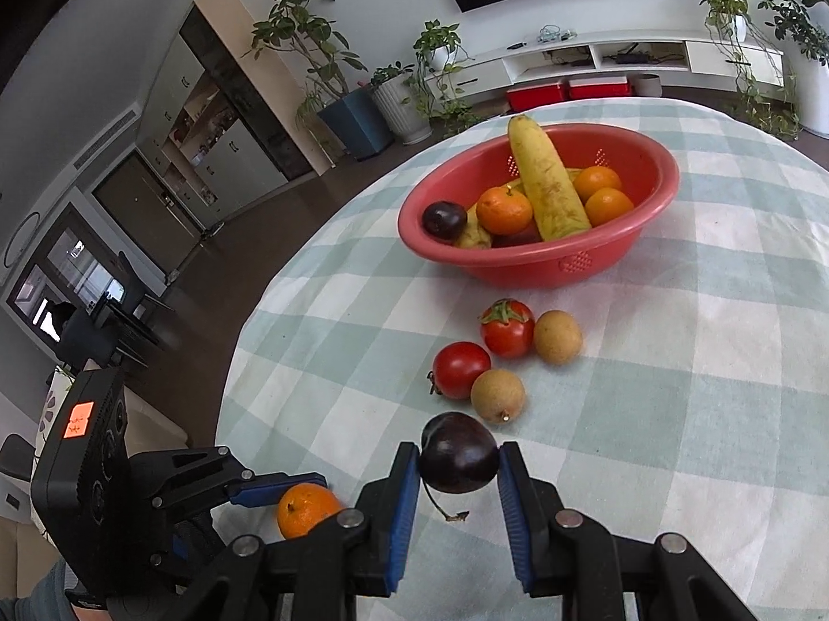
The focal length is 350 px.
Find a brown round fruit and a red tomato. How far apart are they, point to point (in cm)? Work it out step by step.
Brown round fruit: pixel (498, 393), depth ≈ 16.4 cm
Red tomato: pixel (508, 325), depth ≈ 17.9 cm
Offset in the image plane ≈ 3.4 cm
Depth offset = 17.9 - 16.4 = 1.5 cm
Straight-line distance = sqrt(offset in the image plane^2 + depth offset^2) = sqrt(3.4^2 + 1.5^2) = 3.7 cm
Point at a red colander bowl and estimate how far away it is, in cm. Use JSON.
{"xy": [645, 167], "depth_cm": 18.6}
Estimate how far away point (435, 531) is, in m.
0.159
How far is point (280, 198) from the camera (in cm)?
284.7
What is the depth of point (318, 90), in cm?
189.8
